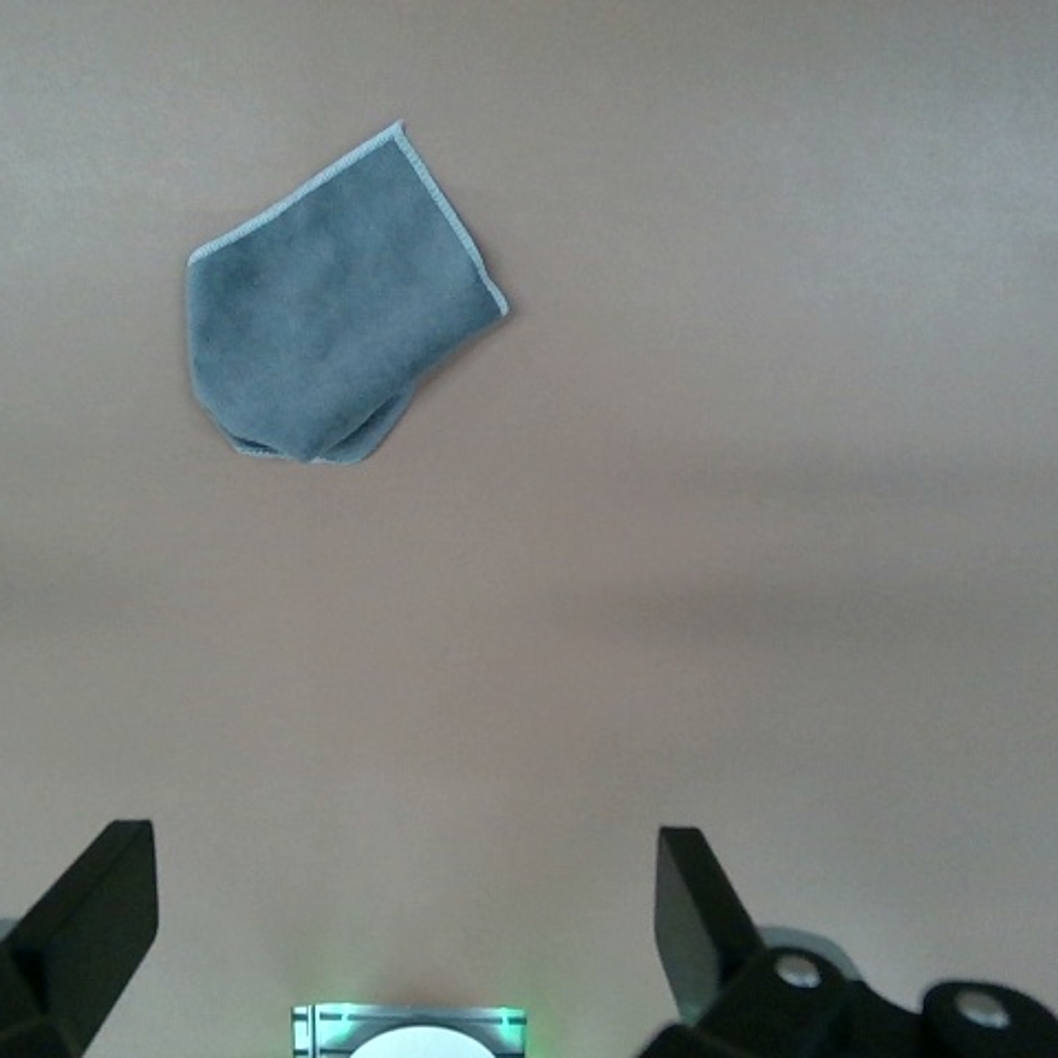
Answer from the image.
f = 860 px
Would a ruler show the grey towel seen at (349, 287) as wider than 10 centimeters? Answer yes or no. yes
What's the range from the camera to the grey towel seen at (349, 287), in centimeters? About 53.4 centimeters from the camera.
